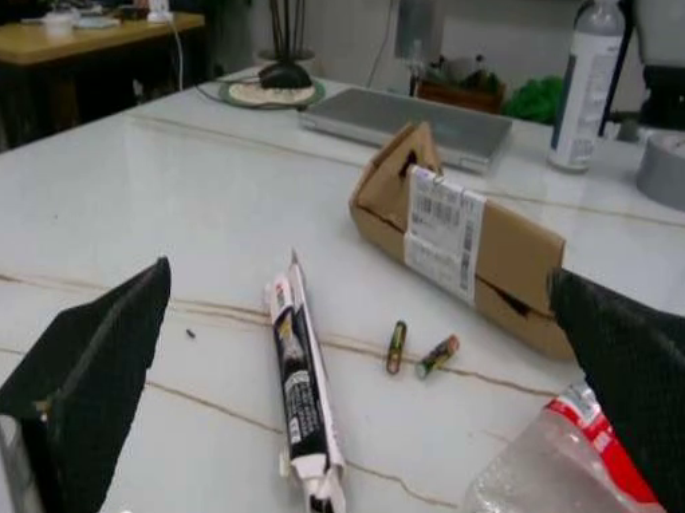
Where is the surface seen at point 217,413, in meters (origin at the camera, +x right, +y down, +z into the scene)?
(-0.087, 0.082, 0.295)

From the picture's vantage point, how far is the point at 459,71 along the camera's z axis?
2120 mm

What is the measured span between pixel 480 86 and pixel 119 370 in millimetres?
2289

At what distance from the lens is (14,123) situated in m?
1.920

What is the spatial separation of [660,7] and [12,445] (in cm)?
93.8

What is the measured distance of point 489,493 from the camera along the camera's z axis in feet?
0.848

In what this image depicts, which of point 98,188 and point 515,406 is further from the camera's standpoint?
point 98,188

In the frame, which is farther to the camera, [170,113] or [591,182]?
[170,113]

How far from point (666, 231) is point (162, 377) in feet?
1.802

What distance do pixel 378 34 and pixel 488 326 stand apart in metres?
2.455

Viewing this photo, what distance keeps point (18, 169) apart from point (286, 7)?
2.247 metres

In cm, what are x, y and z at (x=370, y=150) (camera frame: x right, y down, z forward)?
(4.1, -11.9, 66.2)

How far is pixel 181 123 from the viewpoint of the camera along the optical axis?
0.723m

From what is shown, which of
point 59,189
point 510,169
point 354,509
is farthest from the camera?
point 510,169

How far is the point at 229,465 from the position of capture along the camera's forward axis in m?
0.267

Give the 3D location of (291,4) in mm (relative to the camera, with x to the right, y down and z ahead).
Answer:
(-325, -1191, 2743)

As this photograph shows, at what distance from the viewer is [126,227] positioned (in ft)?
1.543

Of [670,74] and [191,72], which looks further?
[191,72]

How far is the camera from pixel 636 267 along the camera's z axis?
0.458 metres

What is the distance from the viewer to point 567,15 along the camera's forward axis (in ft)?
7.091

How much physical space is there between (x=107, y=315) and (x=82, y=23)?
5.979 feet

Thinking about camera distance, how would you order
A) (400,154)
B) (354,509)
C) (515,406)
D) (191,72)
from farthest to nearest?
(191,72) > (400,154) > (515,406) > (354,509)

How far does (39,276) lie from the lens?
0.396 meters
